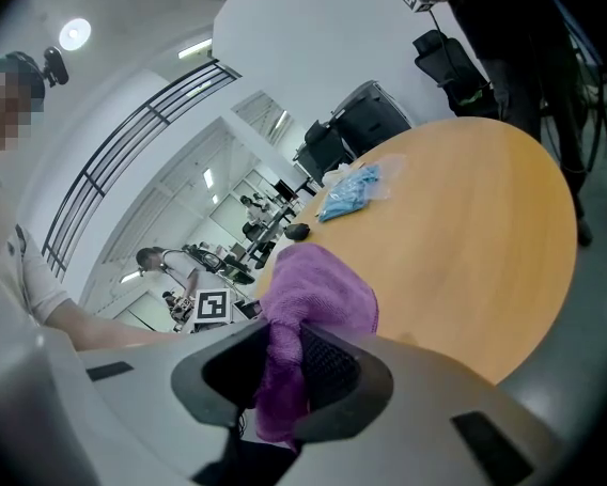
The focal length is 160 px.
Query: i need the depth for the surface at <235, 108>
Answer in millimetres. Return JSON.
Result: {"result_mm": 2020}
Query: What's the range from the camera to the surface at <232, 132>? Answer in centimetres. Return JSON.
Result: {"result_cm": 215.1}
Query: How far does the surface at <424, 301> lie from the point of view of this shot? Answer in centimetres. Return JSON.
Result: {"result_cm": 19.0}
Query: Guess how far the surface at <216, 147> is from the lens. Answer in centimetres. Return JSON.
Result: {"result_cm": 295.8}
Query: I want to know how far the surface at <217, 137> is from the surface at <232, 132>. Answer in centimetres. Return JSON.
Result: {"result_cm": 89.6}
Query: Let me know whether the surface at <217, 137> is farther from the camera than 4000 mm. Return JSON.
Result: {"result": false}
